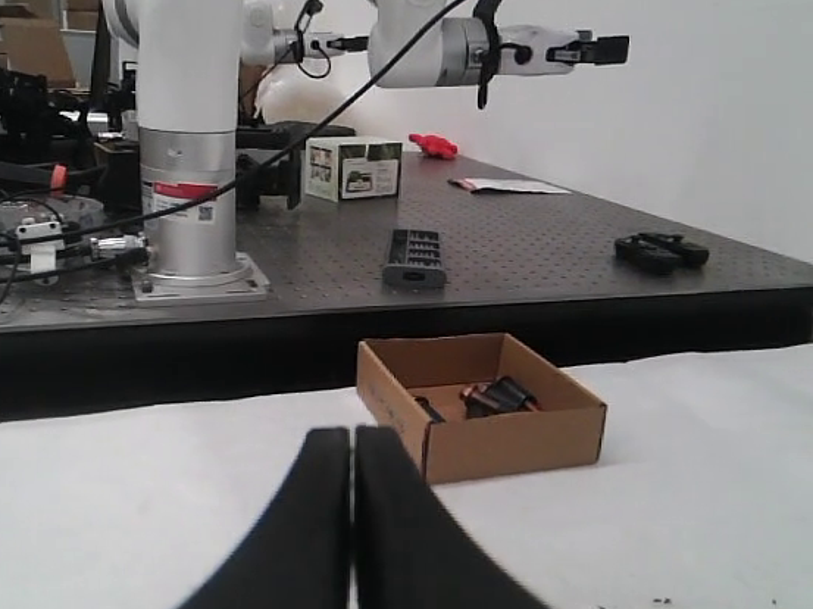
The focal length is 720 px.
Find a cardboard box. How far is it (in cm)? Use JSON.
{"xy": [521, 442], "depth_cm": 53.6}
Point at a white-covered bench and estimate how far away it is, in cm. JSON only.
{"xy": [49, 522], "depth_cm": 46.2}
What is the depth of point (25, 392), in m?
0.635
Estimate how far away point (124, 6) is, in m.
0.693
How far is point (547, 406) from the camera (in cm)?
61.8
